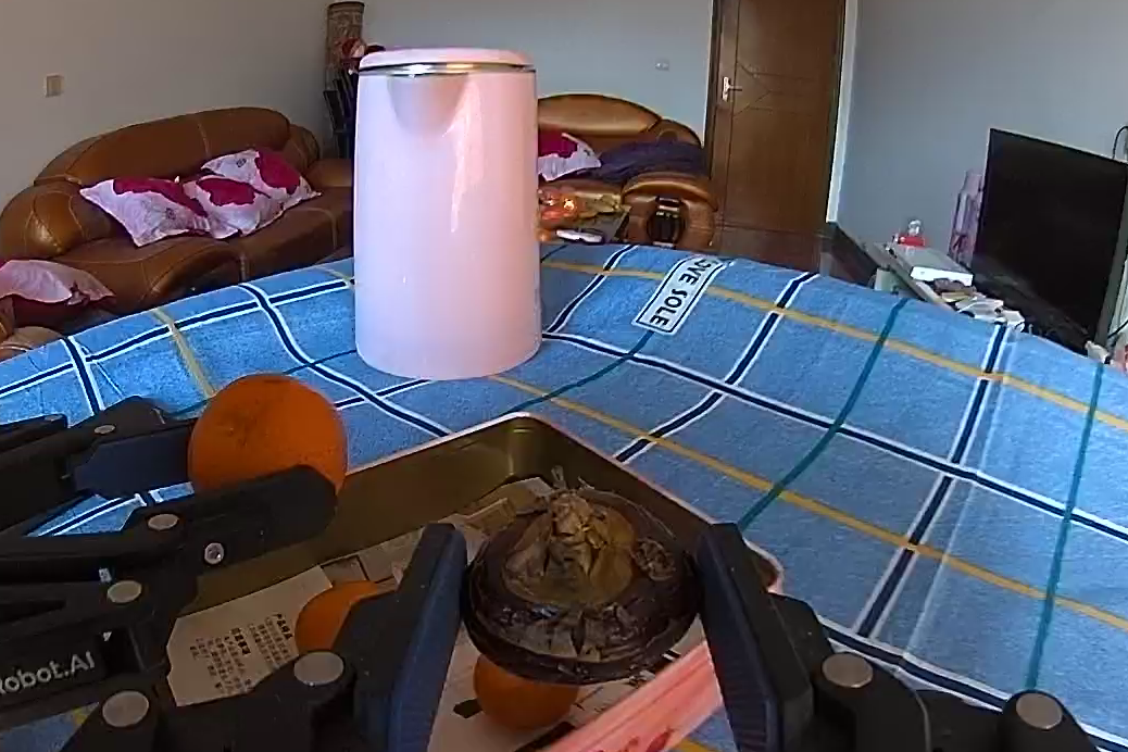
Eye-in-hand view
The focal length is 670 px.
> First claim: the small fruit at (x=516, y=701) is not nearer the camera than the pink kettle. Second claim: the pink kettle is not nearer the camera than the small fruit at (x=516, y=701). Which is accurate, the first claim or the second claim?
The second claim.
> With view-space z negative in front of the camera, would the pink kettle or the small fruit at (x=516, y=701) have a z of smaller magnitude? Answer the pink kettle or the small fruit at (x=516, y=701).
The small fruit.
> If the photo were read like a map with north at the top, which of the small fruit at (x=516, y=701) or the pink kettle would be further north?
The pink kettle.
